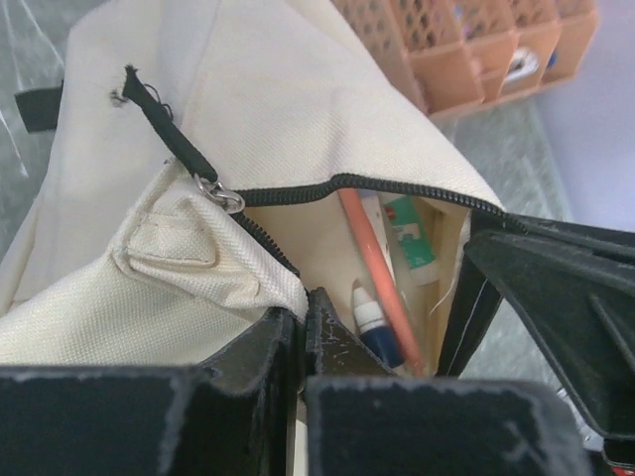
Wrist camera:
**What distance is the surface at (51, 112) from the camera at?
a) 22.9 centimeters
b) 36.2 centimeters**
b

**depth of the surface at (123, 113)
a) 59.3 centimeters
b) 7.3 centimeters
c) 29.5 centimeters
d) 14.7 centimeters**
c

**Which lies at the greater depth: the surface at (323, 102) or the surface at (29, 110)?
a) the surface at (323, 102)
b) the surface at (29, 110)**
b

